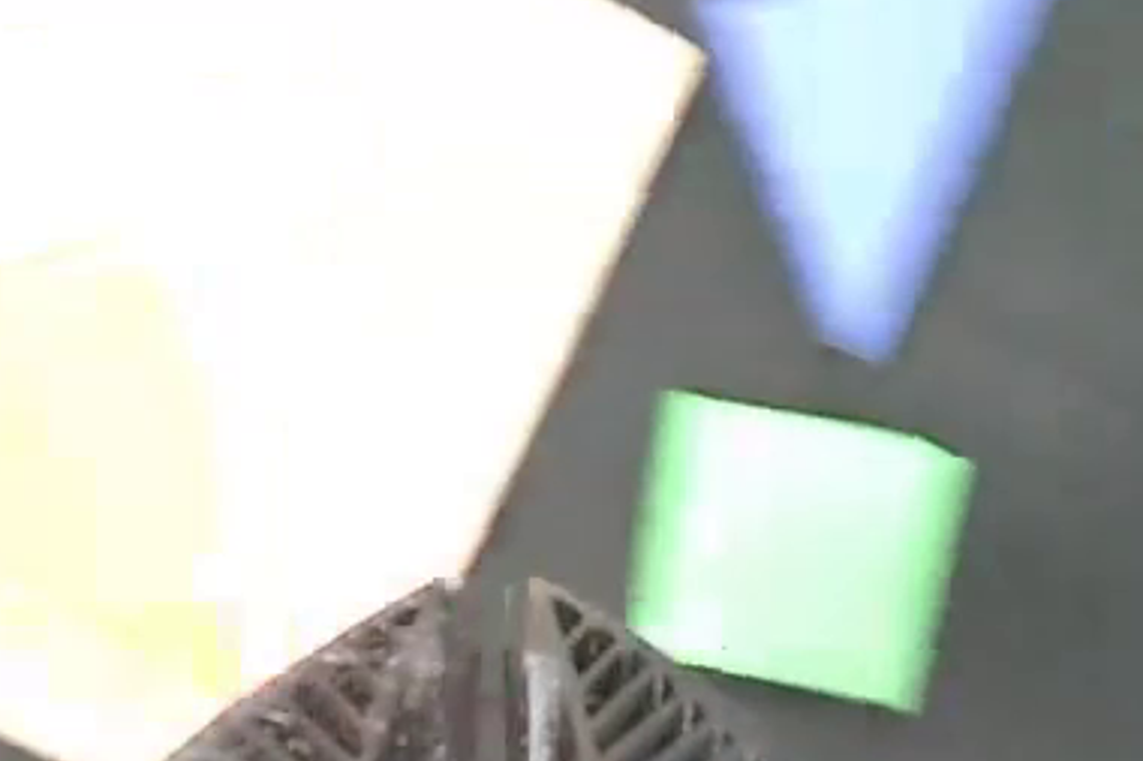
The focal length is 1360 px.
What's the camera depth reading for the green square at [798, 551]? Report lengths in mm. Just the number.
184

How far should the jaws open to grab the green square at [798, 551]? Report lengths in mm. Just the number.
46

For this image, determine the depth of the pale blue triangle at [894, 79]. Report lengths in mm. Just the number.
179

